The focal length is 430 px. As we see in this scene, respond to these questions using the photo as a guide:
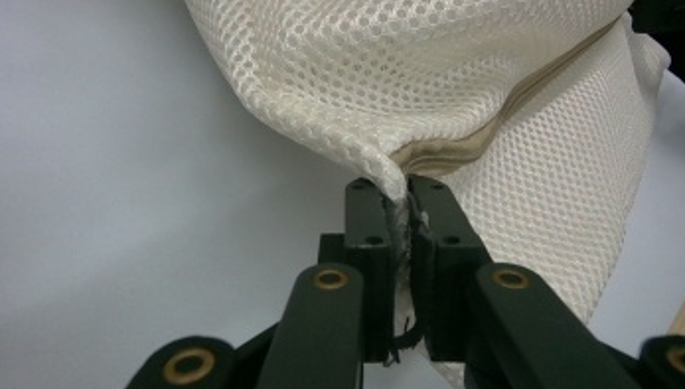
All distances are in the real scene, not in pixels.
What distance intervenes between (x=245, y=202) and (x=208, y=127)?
0.038 metres

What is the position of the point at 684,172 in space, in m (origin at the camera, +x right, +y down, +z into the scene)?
(0.243, -0.015, 0.293)

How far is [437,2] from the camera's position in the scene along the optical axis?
0.116 meters

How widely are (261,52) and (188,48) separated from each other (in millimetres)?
96

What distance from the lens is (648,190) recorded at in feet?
0.863

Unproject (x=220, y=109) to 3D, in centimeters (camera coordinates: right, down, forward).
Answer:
(-5.1, -3.6, 18.2)

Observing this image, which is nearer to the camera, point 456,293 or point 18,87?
point 456,293

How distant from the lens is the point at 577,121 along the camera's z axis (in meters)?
0.193

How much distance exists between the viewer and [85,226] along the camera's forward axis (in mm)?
139

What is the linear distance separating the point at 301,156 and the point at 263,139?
0.017 m

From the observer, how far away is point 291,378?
0.163 feet

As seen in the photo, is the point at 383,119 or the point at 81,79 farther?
the point at 81,79

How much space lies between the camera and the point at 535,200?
0.538 feet

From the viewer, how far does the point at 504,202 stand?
6.23 inches

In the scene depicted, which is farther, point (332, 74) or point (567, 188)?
point (567, 188)

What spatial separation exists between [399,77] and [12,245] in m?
0.124

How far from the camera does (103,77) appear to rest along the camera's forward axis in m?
0.172

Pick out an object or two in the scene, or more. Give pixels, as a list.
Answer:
- zipper (492, 123)
- mesh (415, 54)
